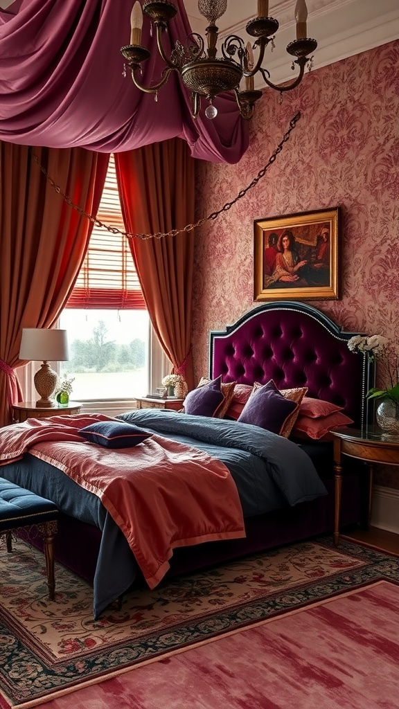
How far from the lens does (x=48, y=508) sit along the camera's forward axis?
318 centimetres

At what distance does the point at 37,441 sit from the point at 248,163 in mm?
3020

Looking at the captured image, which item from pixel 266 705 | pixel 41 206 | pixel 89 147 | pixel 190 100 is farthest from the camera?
pixel 41 206

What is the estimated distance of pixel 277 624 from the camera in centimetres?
300

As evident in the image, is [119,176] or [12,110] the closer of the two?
[12,110]

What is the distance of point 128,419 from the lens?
4.86 m

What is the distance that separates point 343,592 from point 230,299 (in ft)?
9.83

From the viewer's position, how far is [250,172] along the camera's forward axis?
5.54 metres

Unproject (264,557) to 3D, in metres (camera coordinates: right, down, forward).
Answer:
(0.37, 1.16, 3.84)

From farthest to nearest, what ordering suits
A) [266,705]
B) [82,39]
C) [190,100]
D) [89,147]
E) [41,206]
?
1. [41,206]
2. [89,147]
3. [190,100]
4. [82,39]
5. [266,705]

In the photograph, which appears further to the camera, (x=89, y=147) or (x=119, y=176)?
(x=119, y=176)

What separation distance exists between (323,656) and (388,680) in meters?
0.28

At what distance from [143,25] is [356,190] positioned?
210 cm

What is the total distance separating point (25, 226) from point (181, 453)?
2.63 m

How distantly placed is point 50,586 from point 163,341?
3.16 m

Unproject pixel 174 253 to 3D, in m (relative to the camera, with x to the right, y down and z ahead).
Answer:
(-0.23, -0.92, 6.12)

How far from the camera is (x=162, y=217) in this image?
19.7 feet

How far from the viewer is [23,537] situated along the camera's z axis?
399 centimetres

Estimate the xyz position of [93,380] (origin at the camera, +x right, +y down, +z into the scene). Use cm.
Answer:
(-96, 23, 605)

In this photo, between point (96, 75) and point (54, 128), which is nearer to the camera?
point (96, 75)

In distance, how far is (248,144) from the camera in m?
5.48

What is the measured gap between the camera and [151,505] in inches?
122

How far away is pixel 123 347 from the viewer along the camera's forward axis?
6184 millimetres
